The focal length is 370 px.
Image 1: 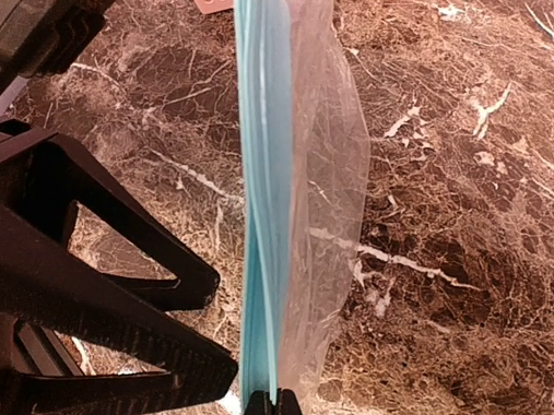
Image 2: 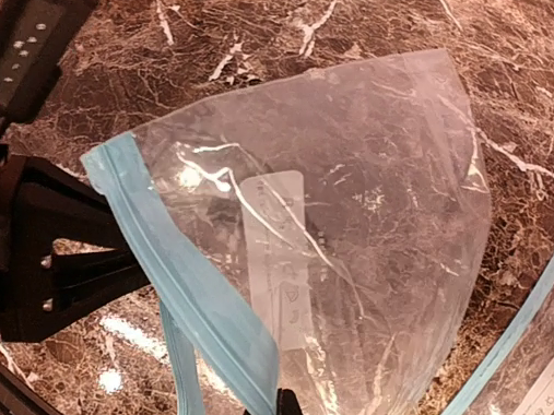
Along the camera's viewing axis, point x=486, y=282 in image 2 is 22.6 cm out.
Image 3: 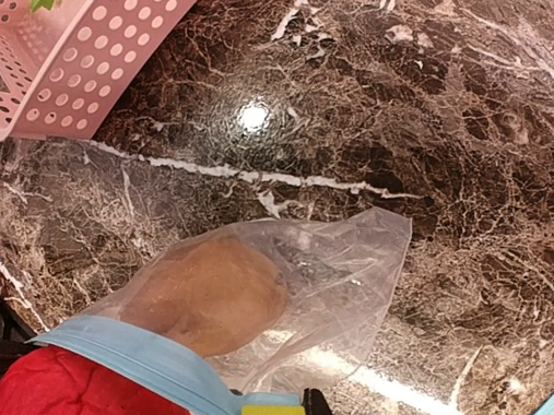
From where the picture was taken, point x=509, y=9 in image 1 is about 29.3 cm away.
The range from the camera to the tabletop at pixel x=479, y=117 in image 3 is 18.8 cm.
